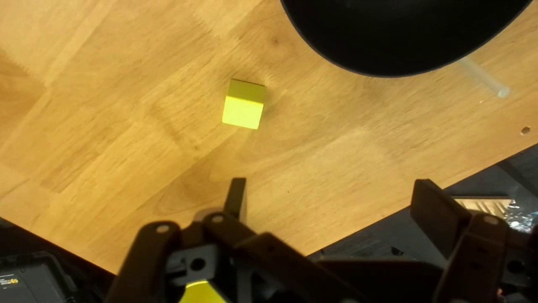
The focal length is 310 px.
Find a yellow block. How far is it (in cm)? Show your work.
Location: (245, 96)
Edge pixels: (239, 126), (248, 82)
Apparent size = √((248 − 239)² + (126 − 82)²) = 45 px
Actual size ≈ 4.2 cm
Distance from the camera = focal length × actual size ÷ apparent size = 310 × 4.2 ÷ 45 = 28.9 cm
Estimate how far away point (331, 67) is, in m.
0.29
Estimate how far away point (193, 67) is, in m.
0.29
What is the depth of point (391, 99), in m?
0.31
